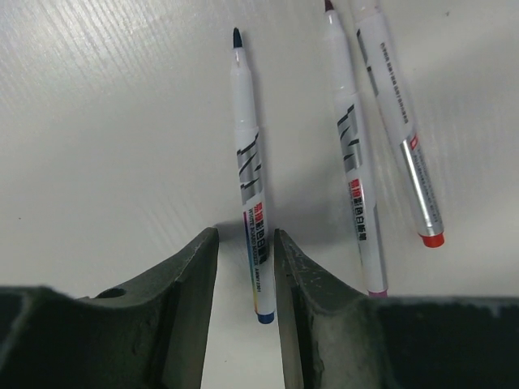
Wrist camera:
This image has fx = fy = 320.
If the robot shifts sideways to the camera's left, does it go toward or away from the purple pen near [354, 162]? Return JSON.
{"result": "away from"}
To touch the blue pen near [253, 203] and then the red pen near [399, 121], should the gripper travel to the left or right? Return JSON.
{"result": "right"}
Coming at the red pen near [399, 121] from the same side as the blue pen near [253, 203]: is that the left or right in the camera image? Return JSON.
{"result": "left"}
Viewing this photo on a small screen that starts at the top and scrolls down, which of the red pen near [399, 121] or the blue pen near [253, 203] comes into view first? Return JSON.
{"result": "the red pen"}
